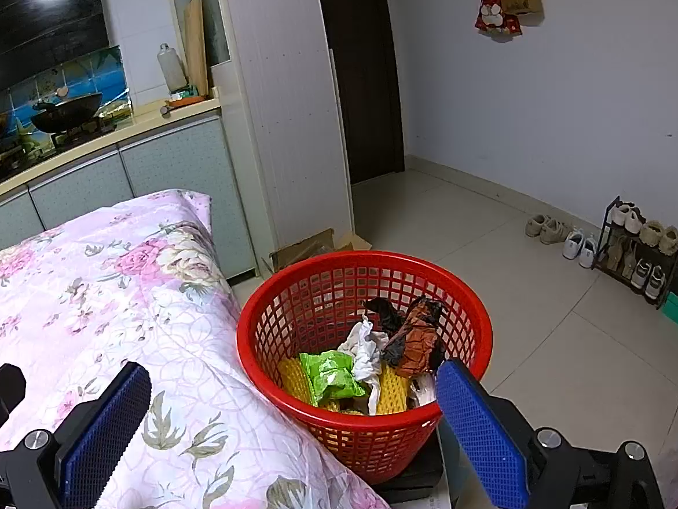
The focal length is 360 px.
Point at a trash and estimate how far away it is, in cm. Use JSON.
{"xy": [330, 376], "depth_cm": 31.5}
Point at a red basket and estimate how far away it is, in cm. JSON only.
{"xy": [307, 305], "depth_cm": 36.2}
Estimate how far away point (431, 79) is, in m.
1.865
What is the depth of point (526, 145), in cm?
150.5
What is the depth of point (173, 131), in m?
1.127
